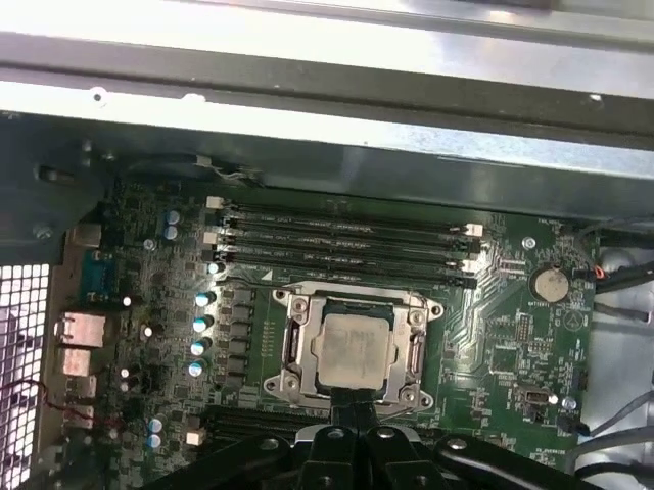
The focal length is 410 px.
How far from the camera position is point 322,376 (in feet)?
0.78

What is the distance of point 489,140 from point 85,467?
274 millimetres

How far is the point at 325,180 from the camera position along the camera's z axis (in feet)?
0.72

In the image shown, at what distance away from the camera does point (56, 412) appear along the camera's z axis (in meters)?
0.22

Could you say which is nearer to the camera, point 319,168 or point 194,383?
point 319,168

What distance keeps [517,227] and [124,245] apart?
238mm

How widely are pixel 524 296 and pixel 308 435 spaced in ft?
0.59

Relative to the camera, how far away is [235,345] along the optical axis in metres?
0.24

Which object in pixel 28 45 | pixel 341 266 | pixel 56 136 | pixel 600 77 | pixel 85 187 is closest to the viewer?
pixel 28 45

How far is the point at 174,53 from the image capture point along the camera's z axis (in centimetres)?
9.4

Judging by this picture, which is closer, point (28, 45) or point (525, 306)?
point (28, 45)

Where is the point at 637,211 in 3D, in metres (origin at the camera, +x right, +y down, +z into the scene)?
(0.155, -0.019, 0.198)

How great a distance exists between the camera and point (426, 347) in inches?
9.62

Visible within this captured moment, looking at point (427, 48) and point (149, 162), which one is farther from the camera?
point (427, 48)

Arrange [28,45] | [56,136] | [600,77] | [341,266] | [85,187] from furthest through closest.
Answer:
[600,77], [341,266], [85,187], [56,136], [28,45]

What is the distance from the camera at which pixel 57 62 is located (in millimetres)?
94

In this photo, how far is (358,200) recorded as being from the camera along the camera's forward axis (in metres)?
0.24

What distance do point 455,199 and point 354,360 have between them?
10.8 centimetres

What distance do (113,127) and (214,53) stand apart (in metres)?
0.08

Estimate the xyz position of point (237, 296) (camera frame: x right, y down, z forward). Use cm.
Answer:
(-5.1, 2.8, 23.7)

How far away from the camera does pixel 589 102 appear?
0.308 ft

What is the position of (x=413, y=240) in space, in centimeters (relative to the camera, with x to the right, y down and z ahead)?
(5.3, -0.5, 24.2)

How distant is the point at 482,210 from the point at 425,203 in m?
0.03
